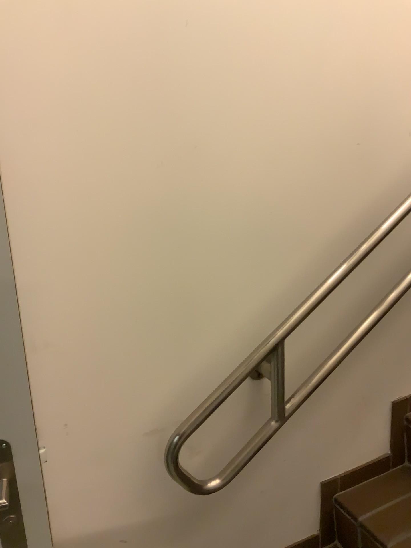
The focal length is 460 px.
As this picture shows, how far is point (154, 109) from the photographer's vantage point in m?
0.92

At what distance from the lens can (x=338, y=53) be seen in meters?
1.08

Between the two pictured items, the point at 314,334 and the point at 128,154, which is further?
the point at 314,334

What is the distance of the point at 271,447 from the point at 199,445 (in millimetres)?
220

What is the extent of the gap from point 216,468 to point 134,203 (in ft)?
2.29

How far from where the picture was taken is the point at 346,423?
1346 mm

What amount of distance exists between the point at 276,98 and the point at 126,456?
34.7 inches

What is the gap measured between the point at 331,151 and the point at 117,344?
2.27 feet

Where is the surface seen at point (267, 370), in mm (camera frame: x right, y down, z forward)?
(153, 248, 1111)

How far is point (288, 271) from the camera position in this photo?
3.77 ft

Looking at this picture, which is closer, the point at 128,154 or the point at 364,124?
the point at 128,154

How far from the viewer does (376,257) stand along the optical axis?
127 cm

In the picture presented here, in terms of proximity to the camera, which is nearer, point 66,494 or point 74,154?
point 74,154

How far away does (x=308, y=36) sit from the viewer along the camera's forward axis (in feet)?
3.41

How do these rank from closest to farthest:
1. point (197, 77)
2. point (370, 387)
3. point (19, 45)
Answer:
point (19, 45)
point (197, 77)
point (370, 387)

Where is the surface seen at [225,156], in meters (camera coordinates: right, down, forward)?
(0.04, -0.25, 1.01)

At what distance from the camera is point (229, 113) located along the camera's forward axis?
992mm

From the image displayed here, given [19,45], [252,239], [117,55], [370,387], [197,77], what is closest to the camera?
[19,45]

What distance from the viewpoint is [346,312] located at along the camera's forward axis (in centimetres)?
126

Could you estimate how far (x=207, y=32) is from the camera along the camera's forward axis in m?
0.94

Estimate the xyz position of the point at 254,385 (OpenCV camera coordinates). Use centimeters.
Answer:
(13, 30, 117)

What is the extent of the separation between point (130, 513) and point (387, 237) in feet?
3.17

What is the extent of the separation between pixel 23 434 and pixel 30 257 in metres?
0.32
